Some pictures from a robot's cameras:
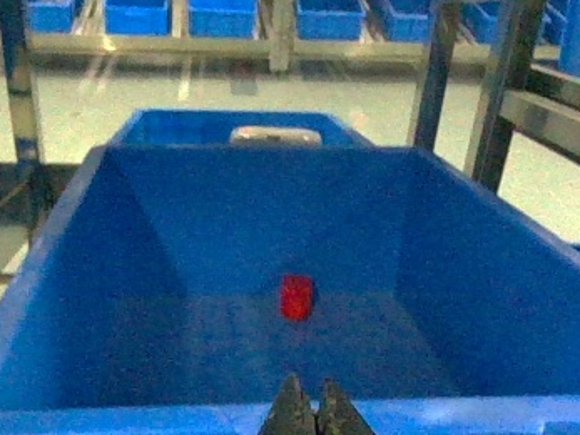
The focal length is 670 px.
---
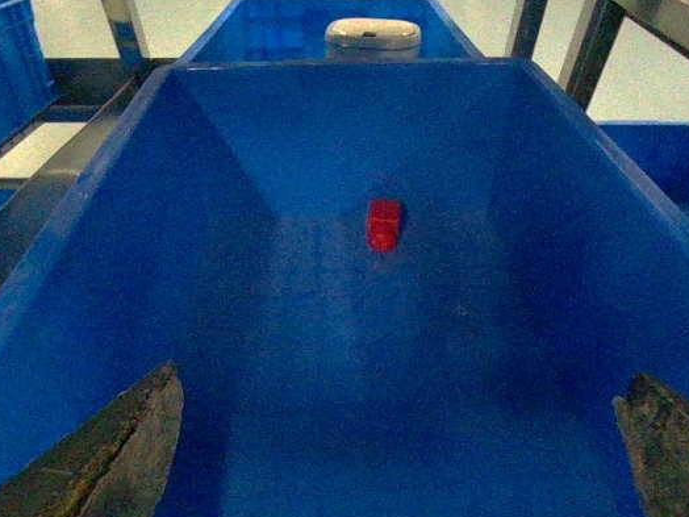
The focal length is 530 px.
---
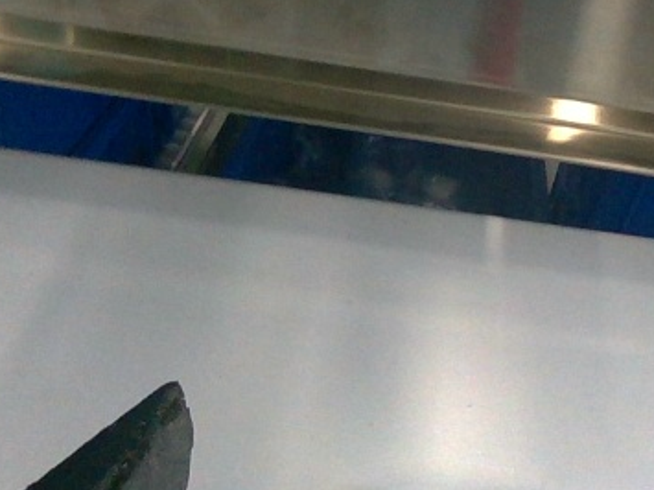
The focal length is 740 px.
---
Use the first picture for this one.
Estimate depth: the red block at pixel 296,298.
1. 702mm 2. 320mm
1.
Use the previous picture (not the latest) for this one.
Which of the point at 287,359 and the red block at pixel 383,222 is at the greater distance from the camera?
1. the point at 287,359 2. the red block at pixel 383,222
2.
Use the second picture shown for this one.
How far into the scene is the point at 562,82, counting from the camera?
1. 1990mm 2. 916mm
2.
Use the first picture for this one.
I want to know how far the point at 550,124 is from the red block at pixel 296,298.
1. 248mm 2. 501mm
2.
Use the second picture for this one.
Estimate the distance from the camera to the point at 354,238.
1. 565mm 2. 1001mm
1.
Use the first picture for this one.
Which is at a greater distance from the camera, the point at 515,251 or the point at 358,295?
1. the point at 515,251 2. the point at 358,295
2.
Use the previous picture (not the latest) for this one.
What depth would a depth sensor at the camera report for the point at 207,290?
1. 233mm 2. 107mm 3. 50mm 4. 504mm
4.
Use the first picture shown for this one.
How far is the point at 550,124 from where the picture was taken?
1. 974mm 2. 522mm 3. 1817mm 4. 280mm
1.
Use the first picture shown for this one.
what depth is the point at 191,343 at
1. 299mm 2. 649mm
2.
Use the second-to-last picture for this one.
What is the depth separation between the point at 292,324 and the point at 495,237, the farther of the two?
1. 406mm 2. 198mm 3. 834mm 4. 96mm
4.
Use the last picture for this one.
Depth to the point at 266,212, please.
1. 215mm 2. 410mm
2.
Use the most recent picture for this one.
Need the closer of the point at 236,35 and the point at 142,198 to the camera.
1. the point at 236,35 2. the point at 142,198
1.
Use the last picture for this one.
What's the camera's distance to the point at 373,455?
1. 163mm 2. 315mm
2.
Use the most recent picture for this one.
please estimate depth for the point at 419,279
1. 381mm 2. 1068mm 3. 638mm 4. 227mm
1.
